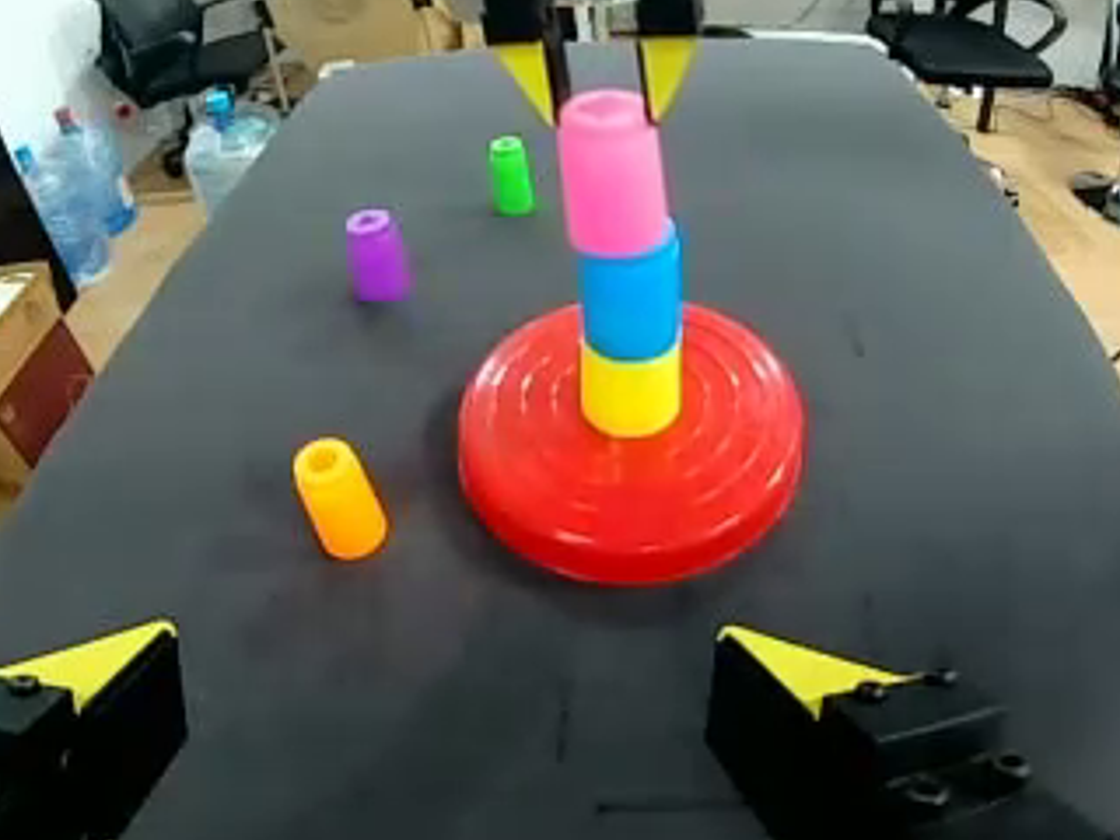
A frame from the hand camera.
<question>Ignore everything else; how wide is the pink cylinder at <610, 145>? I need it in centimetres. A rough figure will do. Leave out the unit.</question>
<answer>4</answer>
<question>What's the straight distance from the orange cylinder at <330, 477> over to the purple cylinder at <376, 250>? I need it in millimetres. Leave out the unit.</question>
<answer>217</answer>
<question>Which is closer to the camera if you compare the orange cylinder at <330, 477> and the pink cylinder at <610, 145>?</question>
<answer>pink cylinder</answer>
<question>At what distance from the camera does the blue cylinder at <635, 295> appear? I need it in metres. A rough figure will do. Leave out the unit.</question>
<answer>0.29</answer>
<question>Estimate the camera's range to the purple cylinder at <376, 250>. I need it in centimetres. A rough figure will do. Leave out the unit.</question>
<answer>49</answer>
